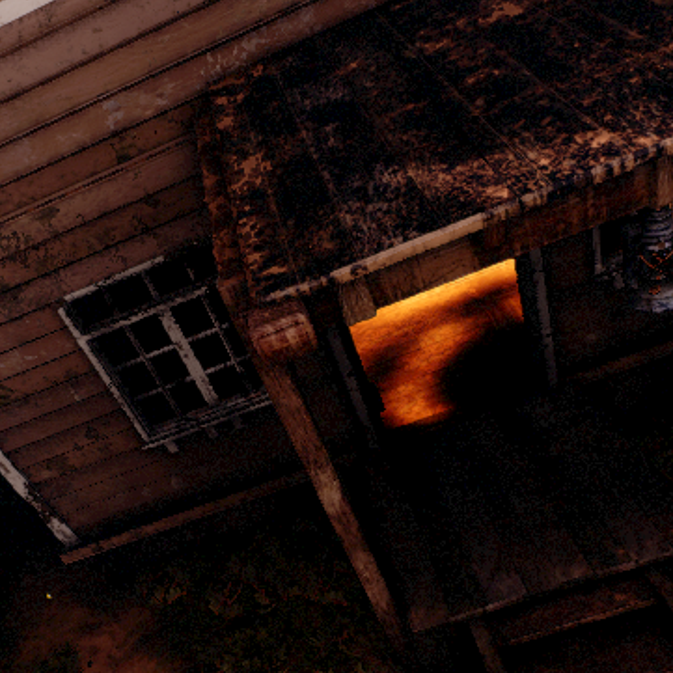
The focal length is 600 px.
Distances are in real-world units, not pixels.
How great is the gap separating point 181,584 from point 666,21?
5.63 metres

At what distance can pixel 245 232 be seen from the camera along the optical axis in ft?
8.56

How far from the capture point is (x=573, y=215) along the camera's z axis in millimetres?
2534

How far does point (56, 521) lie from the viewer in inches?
211

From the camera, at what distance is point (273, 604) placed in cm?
516

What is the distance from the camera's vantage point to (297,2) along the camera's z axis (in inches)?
152

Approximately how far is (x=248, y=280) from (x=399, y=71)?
148 centimetres

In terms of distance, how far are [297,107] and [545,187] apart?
5.19 ft

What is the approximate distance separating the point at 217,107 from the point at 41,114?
47.4 inches

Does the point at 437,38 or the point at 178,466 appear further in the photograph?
the point at 178,466

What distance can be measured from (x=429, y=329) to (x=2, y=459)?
4574 mm

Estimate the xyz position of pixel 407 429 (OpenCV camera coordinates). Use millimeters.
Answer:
(627, 890, 5491)

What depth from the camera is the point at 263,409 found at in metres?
5.20

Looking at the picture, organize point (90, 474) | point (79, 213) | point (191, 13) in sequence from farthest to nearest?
point (90, 474)
point (79, 213)
point (191, 13)

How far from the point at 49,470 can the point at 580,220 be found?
4.72m

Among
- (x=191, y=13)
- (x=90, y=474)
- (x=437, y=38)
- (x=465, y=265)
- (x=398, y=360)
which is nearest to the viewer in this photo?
(x=465, y=265)

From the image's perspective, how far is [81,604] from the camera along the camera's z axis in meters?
5.89

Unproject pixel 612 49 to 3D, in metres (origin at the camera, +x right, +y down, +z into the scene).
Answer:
(1.12, -1.16, 2.76)

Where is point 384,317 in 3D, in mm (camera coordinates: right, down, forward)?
(552, -173, 7418)

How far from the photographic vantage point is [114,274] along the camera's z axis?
4396mm

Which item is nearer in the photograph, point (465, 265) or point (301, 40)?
point (465, 265)

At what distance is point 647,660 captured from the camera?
3617 mm

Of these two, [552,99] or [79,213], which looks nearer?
[552,99]
